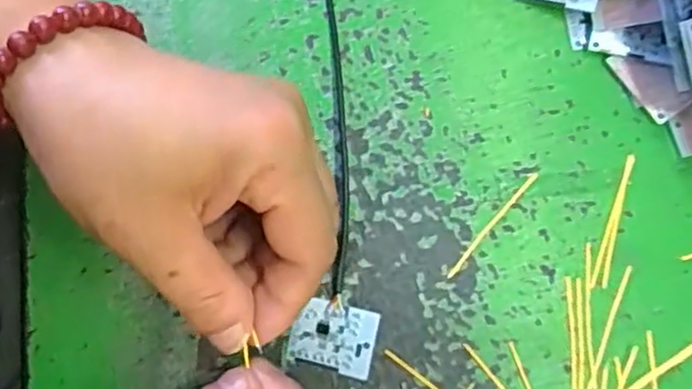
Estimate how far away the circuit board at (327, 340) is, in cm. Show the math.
Edges: (291, 327), (374, 352)
Actual size: about 3.3 cm
Size in the image = sqrt((374 - 291)^2 + (352 - 327)^2) = 87 px
Focal length: about 690 px
Distance from the camera = focal length * actual size / size in the image = 690 * 3.3 / 87 = 26.2 cm
